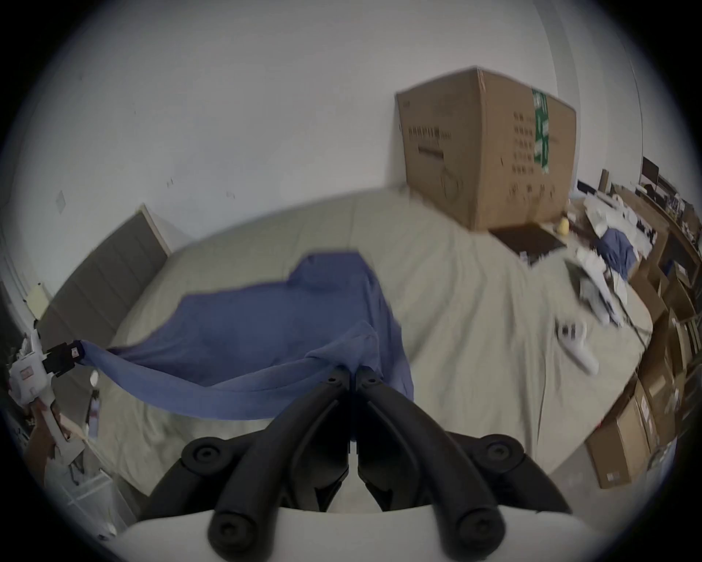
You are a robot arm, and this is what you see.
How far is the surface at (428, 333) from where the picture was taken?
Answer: About 0.340 m
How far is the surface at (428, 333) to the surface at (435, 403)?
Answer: About 0.125 m
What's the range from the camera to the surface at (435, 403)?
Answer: About 0.250 m
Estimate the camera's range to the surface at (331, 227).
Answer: About 0.691 m
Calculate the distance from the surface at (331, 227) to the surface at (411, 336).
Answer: About 0.478 m
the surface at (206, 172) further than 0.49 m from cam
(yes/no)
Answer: Yes
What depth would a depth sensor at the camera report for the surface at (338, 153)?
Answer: About 0.883 m
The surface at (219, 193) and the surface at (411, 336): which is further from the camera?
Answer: The surface at (219, 193)
